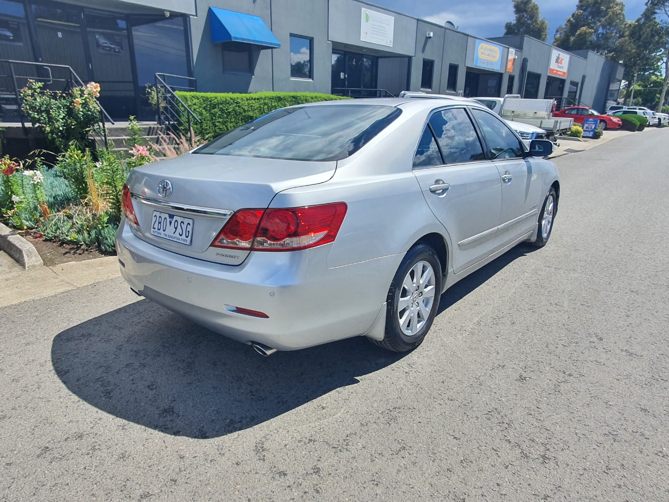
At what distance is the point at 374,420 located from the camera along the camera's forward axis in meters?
2.57

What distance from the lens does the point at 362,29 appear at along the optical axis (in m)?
19.0

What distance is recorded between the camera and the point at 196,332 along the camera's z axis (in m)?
3.50

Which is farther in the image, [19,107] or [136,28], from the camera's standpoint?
[136,28]

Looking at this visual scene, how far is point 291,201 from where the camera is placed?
91.9 inches

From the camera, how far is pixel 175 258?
2.68 m

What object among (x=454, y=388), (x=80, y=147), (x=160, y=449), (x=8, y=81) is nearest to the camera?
(x=160, y=449)

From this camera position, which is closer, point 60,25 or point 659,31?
point 60,25

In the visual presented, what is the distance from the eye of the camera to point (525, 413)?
2648mm

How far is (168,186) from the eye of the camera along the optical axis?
270cm

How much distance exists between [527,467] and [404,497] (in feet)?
2.14

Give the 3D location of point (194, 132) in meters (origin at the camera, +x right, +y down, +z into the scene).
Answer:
(-3.31, -2.80, 10.90)

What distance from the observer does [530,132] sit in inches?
539

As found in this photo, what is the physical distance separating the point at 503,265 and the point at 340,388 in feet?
9.79

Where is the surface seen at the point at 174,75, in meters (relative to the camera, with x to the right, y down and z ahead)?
(-4.12, -4.52, 11.92)

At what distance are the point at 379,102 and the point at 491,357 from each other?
6.92ft

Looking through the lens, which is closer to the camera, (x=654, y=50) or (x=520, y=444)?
(x=520, y=444)

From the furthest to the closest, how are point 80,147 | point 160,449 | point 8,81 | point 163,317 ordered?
point 8,81 → point 80,147 → point 163,317 → point 160,449

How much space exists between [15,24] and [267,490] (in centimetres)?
1326

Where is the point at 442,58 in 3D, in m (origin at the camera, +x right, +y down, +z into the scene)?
(5.78, -10.26, 24.67)

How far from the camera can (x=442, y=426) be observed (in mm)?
2523

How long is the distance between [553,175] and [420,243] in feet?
10.3

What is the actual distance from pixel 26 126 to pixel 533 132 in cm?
1279
